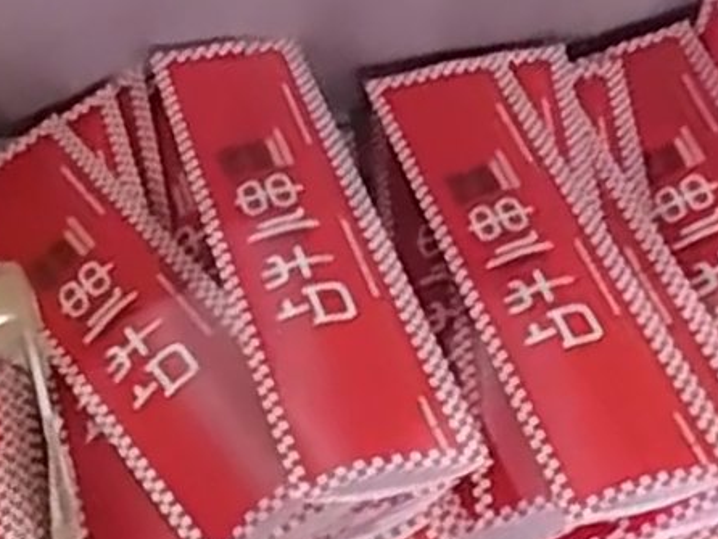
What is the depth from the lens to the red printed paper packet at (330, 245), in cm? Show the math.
Edge pixels: (206, 44), (403, 494)
Physical size across the view ≈ 21.4 cm
Size in pixels = sqrt((403 - 206)^2 + (494 - 44)^2) = 491 px
Focal length ≈ 1200 px
Distance = focal length * physical size / size in pixels = 1200 * 21.4 / 491 = 52.3 cm
